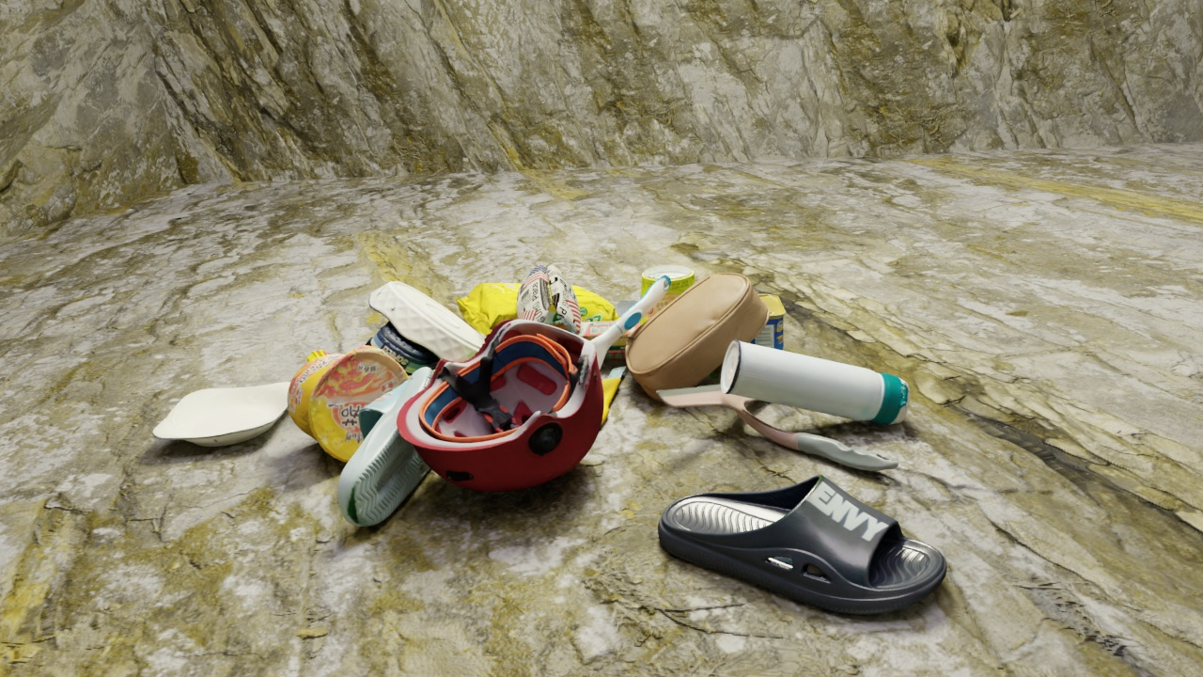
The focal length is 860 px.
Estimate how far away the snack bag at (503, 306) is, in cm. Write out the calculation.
Opposite edges: (463, 318), (611, 303)
Actual size across the line of sight ≈ 24.2 cm
Size in the image = sqrt((611 - 463)^2 + (318 - 303)^2) = 149 px
Depth = focal length * actual size / size in the image = 860 * 24.2 / 149 = 139.7 cm
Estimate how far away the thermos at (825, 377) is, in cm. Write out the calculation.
Opposite edges: (722, 364), (907, 404)
Actual size across the line of sight ≈ 23.0 cm
Size in the image = sqrt((907 - 722)^2 + (404 - 364)^2) = 189 px
Depth = focal length * actual size / size in the image = 860 * 23.0 / 189 = 104.7 cm
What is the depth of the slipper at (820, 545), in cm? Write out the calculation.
Opposite edges: (676, 501), (931, 592)
Actual size across the line of sight ≈ 24.8 cm
Size in the image = sqrt((931 - 676)^2 + (592 - 501)^2) = 271 px
Depth = focal length * actual size / size in the image = 860 * 24.8 / 271 = 78.7 cm
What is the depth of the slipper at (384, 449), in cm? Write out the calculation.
Opposite edges: (418, 369), (369, 526)
Actual size across the line of sight ≈ 18.9 cm
Size in the image = sqrt((418 - 369)^2 + (526 - 369)^2) = 164 px
Depth = focal length * actual size / size in the image = 860 * 18.9 / 164 = 99.1 cm
